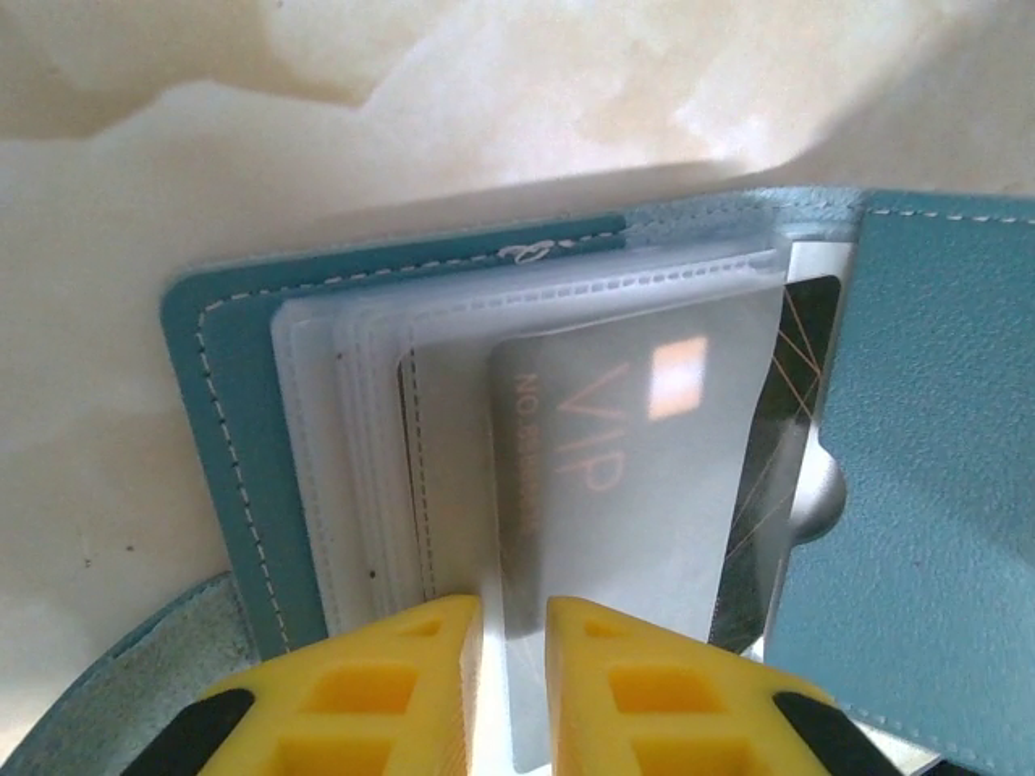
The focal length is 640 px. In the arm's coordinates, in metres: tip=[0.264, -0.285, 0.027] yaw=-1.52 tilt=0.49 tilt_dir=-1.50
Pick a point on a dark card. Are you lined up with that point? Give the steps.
Dark card: at (791, 404)
Going straight down, the gripper lands at: (509, 621)
Error right in the image ≈ 0.045 m
Error up in the image ≈ 0.029 m
Image right, in the arm's axes = (cos(yaw), sin(yaw)) = (cos(-1.52), sin(-1.52)) = (0.051, -0.999)
Image up, in the arm's axes = (-sin(yaw), cos(yaw)) = (0.999, 0.051)
Move = error right × image right + error up × image up = 0.045 × (0.051, -0.999) + 0.029 × (0.999, 0.051) = (0.031, -0.043) m
New position = tip + move = (0.264, -0.285) + (0.031, -0.043) = (0.295, -0.328) m
Length of the move = √(0.031² + (-0.043)²) = 0.053 m
Lined up (within 0.02 m)? 0.053 ≥ 0.02, so no
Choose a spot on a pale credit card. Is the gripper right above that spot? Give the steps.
Pale credit card: at (629, 487)
Going straight down, the gripper lands at: (509, 621)
Error right in the image ≈ 0.017 m
Error up in the image ≈ 0.020 m
Image right, in the arm's axes = (cos(yaw), sin(yaw)) = (cos(-1.52), sin(-1.52)) = (0.051, -0.999)
Image up, in the arm's axes = (-sin(yaw), cos(yaw)) = (0.999, 0.051)
Move = error right × image right + error up × image up = 0.017 × (0.051, -0.999) + 0.020 × (0.999, 0.051) = (0.021, -0.016) m
New position = tip + move = (0.264, -0.285) + (0.021, -0.016) = (0.285, -0.301) m
Length of the move = √(0.021² + (-0.016)²) = 0.026 m
Lined up (within 0.02 m)? 0.026 ≥ 0.02, so no
